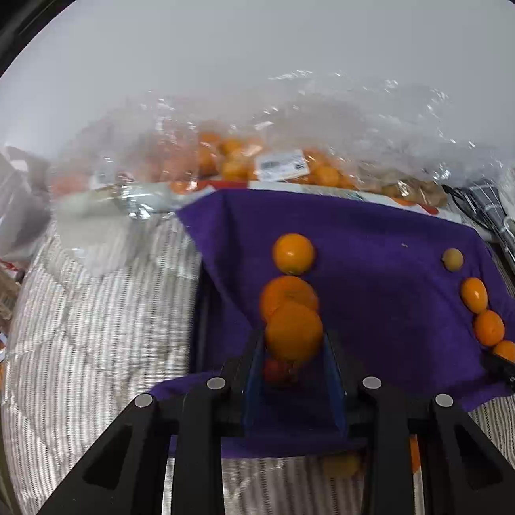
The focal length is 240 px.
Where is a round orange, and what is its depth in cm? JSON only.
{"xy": [284, 288], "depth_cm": 16.1}
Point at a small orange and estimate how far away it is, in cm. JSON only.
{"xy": [293, 251], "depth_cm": 18.7}
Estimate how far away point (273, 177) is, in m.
0.26
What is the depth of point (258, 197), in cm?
21.0
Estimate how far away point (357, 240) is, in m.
0.24
